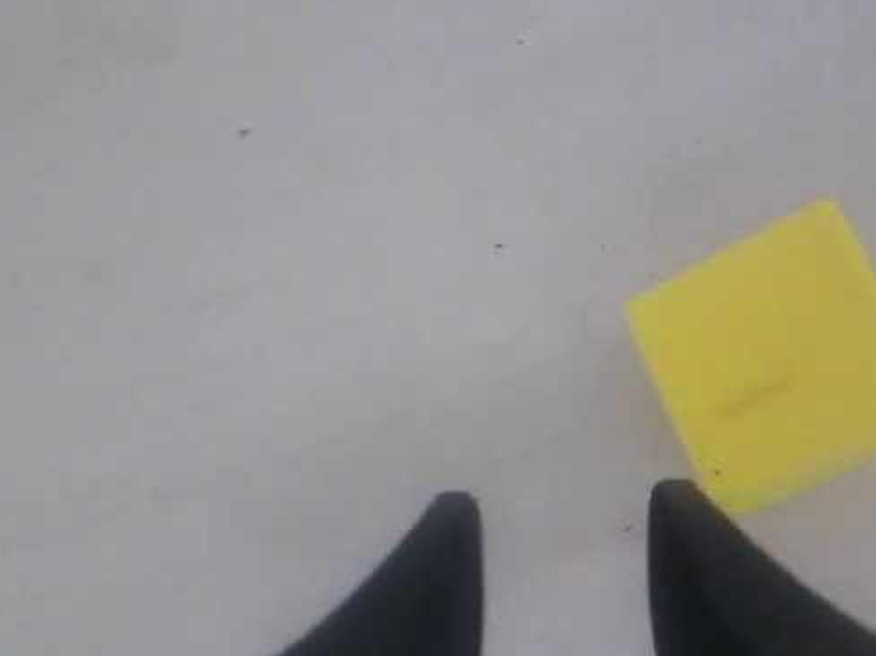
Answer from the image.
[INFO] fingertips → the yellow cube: 12.5 cm
